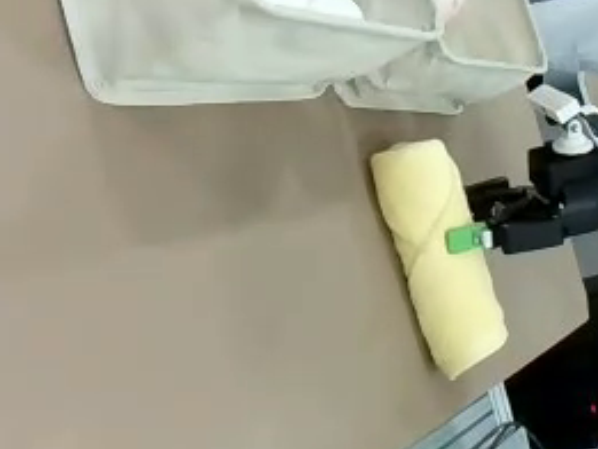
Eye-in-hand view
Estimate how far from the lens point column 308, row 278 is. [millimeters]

It's roughly 660 mm from the lens.

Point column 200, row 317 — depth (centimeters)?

Estimated at 55.3 cm.

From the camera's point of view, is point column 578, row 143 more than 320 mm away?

yes

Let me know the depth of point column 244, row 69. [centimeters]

55.8 cm, roughly.

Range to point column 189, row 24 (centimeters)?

That's 47.9 cm.

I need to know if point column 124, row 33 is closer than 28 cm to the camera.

no

